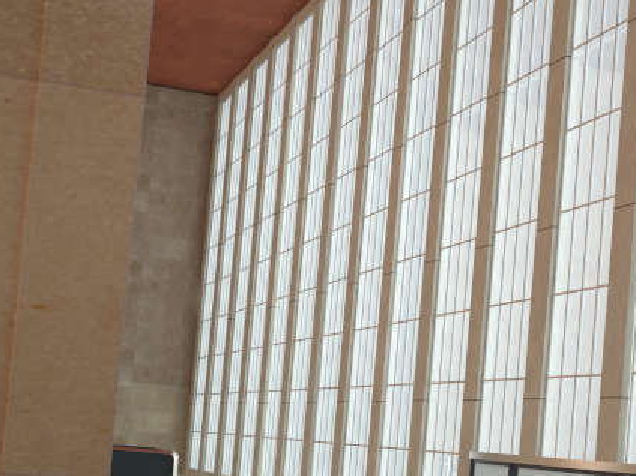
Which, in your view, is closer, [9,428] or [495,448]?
[9,428]

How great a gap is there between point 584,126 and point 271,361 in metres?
24.0

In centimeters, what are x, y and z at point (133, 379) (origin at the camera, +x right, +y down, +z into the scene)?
(-835, 643, 6091)

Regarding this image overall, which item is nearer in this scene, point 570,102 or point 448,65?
point 570,102

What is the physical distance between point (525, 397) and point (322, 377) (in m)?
15.5

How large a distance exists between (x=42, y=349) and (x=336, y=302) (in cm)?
3435

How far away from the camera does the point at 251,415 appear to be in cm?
5018

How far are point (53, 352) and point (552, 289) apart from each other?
2041 cm

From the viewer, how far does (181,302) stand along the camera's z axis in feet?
203

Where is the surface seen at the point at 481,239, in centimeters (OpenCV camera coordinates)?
(373, 3, 3026)

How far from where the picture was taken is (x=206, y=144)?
63.2 m

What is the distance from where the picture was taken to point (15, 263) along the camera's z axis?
711 cm

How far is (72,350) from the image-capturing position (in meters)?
7.10

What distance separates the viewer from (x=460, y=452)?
2976 centimetres

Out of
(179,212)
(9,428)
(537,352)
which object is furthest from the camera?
(179,212)

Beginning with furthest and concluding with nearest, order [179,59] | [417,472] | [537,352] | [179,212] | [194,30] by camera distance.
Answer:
[179,212], [179,59], [194,30], [417,472], [537,352]

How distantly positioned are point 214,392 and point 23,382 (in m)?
50.6

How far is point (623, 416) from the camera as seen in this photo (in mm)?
22998

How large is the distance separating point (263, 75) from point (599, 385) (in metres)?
33.1

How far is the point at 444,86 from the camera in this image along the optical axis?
3398 cm

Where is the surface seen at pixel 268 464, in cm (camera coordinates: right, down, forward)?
(-177, 803, 4691)

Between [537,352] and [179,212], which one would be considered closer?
[537,352]

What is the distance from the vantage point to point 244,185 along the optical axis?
5576 centimetres
